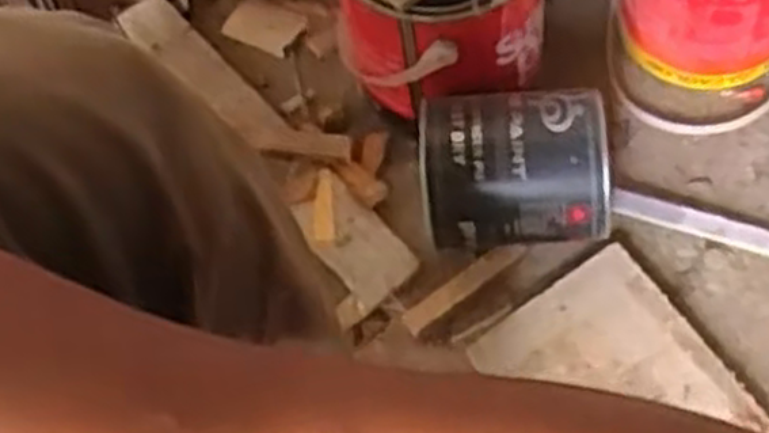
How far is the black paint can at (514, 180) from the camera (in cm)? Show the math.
Edges: (419, 170), (611, 170)
Real size ≈ 13.8 cm
Size in pixels = 611 - 419 = 192 px
Focal length ≈ 1060 px
Distance from the camera = focal length · real size / size in pixels = 1060 · 13.8 / 192 = 76.2 cm
